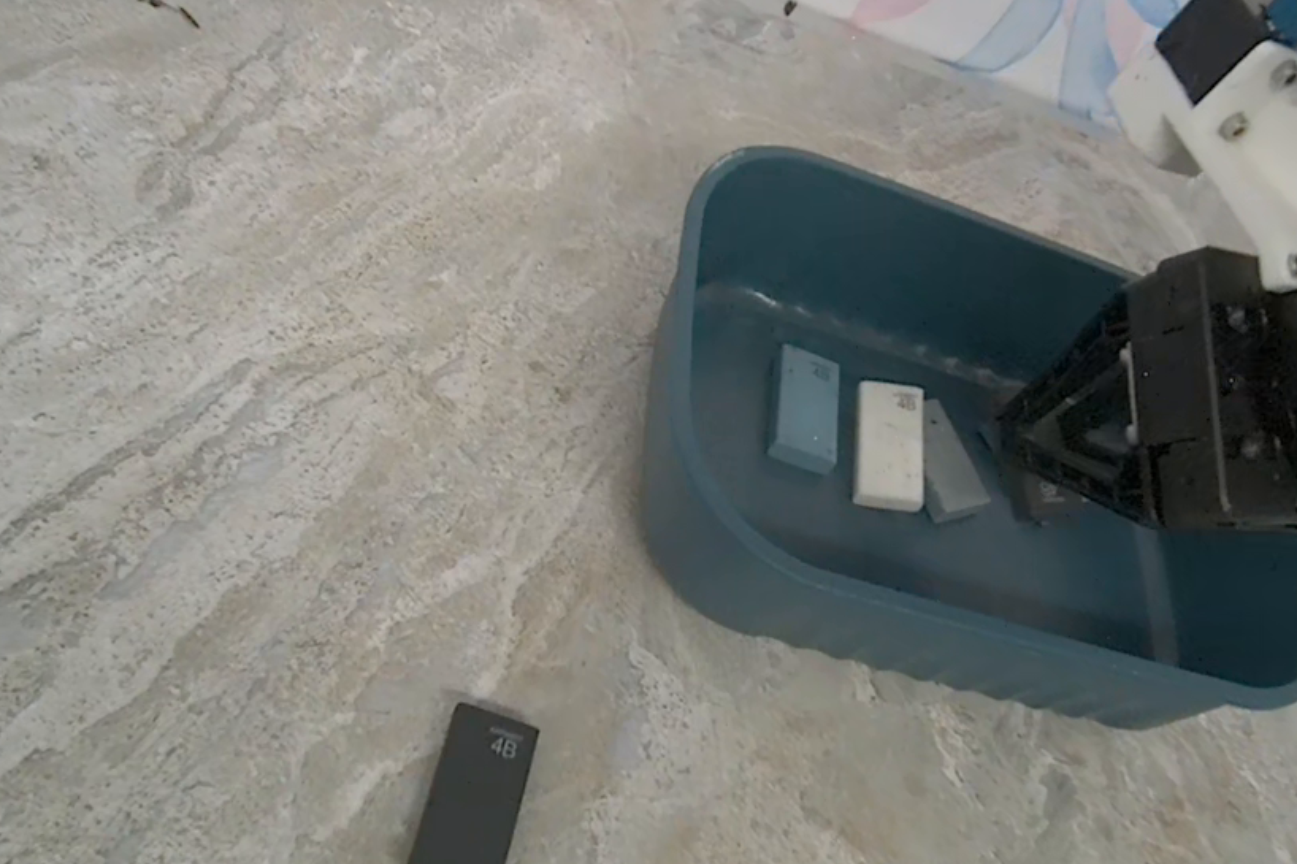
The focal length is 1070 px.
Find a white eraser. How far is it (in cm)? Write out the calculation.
Location: (882, 400)
Endpoints: (888, 382), (888, 509)
Apparent size = 509 − 382 = 127 px
Real size ≈ 4.6 cm
Depth = focal length × real size / apparent size = 1070 × 4.6 / 127 = 38.8 cm
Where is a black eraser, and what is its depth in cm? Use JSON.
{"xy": [481, 776], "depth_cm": 29.2}
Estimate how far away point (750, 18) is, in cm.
52.6
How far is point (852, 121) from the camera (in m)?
0.515
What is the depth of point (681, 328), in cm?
32.2
